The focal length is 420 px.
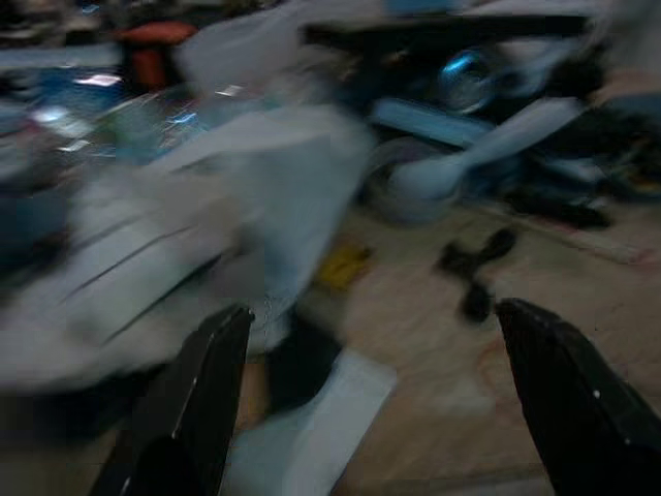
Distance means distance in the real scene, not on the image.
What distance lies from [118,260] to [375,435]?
0.479 ft

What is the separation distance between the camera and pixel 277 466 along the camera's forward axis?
0.616 ft

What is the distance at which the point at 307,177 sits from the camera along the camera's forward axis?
0.243 m

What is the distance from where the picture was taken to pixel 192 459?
2.66 inches

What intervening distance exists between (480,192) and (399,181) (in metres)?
0.086

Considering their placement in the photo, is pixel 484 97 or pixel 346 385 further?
pixel 484 97

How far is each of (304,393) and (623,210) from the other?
1.100ft

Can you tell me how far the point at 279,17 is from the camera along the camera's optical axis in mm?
406

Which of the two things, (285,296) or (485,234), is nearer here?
(285,296)

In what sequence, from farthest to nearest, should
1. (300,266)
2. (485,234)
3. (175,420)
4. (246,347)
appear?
(485,234) > (300,266) > (246,347) > (175,420)

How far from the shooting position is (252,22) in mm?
402

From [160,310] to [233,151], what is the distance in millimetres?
83

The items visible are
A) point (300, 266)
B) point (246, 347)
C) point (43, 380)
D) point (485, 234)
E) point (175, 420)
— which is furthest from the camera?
point (485, 234)

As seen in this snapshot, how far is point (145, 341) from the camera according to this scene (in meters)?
0.181

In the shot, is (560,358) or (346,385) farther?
(346,385)

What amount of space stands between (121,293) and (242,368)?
4.24 inches

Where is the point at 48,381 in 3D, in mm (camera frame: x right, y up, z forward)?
(-114, -53, 168)

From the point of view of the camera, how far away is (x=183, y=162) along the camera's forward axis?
8.59 inches

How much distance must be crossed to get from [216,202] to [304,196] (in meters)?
0.057

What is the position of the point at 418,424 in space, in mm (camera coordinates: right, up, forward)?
(44, -87, 210)

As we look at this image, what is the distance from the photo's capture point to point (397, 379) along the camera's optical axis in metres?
0.229

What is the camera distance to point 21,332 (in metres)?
0.183

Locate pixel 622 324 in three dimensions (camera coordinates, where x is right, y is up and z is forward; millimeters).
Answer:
(183, -47, 263)
